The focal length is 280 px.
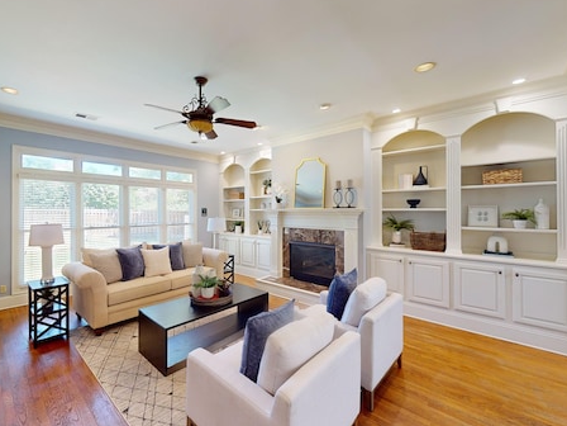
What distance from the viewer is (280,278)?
523 cm

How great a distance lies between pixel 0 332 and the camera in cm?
283

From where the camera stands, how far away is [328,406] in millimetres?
1537

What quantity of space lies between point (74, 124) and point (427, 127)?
5226 mm

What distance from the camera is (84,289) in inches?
120

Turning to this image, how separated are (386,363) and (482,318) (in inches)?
78.8

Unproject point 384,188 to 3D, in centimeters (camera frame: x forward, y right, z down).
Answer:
(482, 152, -40)

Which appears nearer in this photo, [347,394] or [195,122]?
[347,394]

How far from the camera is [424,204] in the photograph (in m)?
4.55

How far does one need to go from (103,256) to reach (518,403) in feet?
14.2

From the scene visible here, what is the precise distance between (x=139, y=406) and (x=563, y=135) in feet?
15.8

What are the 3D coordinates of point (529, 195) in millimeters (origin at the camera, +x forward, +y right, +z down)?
(3944, 2876, -210)

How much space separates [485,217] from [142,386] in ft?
14.2

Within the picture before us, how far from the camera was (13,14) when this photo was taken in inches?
66.0

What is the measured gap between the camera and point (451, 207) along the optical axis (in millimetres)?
4023

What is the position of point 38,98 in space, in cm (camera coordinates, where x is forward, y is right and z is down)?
(300, -300, -140)

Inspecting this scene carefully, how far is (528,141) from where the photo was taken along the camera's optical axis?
3.92 metres

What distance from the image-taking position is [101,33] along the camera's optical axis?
1.98m

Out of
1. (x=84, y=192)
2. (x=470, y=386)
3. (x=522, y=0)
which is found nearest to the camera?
(x=522, y=0)

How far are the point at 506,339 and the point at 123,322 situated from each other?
450 cm

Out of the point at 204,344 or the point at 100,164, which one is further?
the point at 100,164

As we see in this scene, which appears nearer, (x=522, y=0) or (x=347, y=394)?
(x=347, y=394)

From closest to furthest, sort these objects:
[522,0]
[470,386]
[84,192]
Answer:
[522,0], [470,386], [84,192]
